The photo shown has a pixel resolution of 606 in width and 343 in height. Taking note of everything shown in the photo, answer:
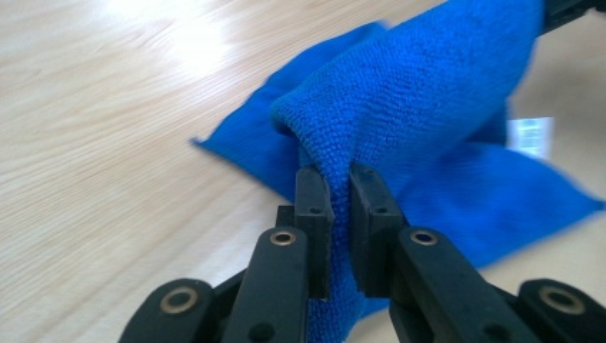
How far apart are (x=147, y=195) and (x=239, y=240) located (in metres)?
0.055

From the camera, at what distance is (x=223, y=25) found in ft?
0.837

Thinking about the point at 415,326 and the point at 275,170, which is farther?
the point at 275,170

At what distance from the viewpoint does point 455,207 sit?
0.543ft

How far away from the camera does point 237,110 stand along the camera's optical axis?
199 millimetres

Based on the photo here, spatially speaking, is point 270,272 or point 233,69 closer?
point 270,272

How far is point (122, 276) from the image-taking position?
13.8 centimetres

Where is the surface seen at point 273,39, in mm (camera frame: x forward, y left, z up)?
(253, 24, 108)

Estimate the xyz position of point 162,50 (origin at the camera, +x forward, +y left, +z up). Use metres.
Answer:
(0.227, 0.104, 0.089)

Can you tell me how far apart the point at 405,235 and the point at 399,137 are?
2.12 inches

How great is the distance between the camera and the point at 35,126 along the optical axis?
0.177 metres

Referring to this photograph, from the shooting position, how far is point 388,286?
0.075m

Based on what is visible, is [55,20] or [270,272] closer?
[270,272]

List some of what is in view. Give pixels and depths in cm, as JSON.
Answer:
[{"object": "cloth", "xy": [429, 92], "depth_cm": 13.7}]

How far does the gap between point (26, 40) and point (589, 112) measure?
17.07 inches

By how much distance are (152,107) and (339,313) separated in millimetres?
170

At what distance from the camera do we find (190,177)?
0.171 m

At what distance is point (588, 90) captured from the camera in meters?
0.271
